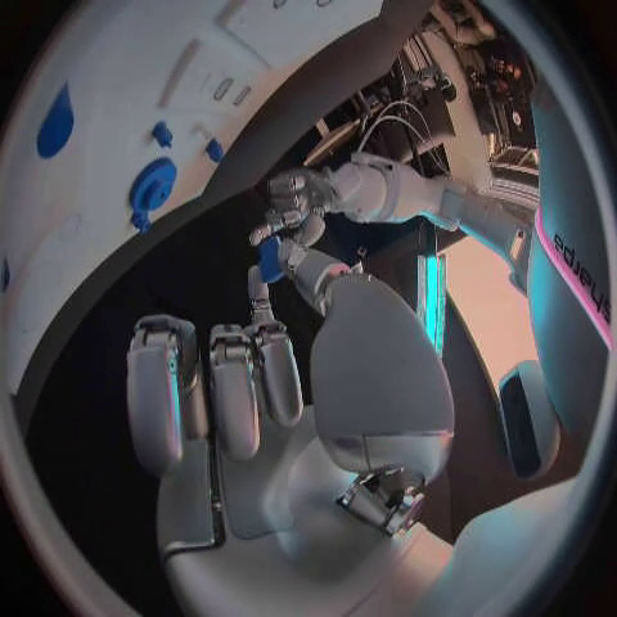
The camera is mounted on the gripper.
How much more distant from the viewpoint is pixel x=197, y=203 than pixel x=183, y=142? Tell me briefly. From the viewpoint, pixel x=197, y=203 is farther than pixel x=183, y=142 by approximately 192 mm.
what is distance of pixel x=253, y=156 to the camera
Tell me briefly. The distance between the lens and pixel x=253, y=156 is 353 mm.
Find the depth of pixel x=171, y=172. Tell me briefly. Measured from the camera, pixel x=171, y=172 is 135 mm away.
I need to know: is pixel x=185, y=152 over 60 mm from the camera? True or false? true
For this image, determine the depth of pixel x=221, y=131. Tell me briefly. The distance between the lens and pixel x=221, y=131 is 170 mm.
